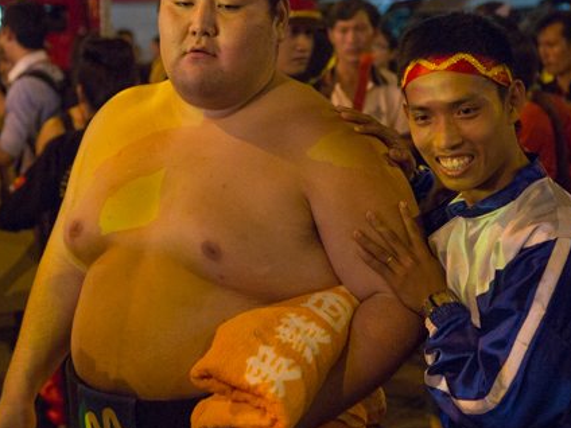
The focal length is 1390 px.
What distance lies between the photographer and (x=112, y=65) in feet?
21.2

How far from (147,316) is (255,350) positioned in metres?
0.39

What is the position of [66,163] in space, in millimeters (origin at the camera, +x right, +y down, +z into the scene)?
(-978, -226, 6199)

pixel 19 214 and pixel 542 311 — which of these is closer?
pixel 542 311

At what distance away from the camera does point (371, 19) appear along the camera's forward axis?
7274mm

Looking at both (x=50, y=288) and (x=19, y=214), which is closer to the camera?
(x=50, y=288)

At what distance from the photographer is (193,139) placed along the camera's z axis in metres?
3.11

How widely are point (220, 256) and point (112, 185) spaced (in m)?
0.35

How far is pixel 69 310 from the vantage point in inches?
129

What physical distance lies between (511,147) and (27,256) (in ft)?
18.4

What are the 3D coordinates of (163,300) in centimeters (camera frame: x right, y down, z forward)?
(-26, 19, 301)

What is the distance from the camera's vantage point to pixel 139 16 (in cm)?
2787

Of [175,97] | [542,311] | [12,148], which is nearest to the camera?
[542,311]

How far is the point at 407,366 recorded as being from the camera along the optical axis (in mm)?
8713

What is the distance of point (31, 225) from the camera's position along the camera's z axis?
6.47 meters

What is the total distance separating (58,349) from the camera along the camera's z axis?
328cm

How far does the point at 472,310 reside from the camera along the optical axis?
2.90 metres

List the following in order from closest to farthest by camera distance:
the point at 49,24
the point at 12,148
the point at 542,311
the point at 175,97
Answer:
the point at 542,311, the point at 175,97, the point at 12,148, the point at 49,24

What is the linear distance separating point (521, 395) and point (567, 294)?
22cm

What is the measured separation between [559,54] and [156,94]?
4408 millimetres

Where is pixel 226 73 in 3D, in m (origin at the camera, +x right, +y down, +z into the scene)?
(-0.13, -0.30, 3.00)

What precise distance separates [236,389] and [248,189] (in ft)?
1.57

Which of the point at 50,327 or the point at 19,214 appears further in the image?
the point at 19,214
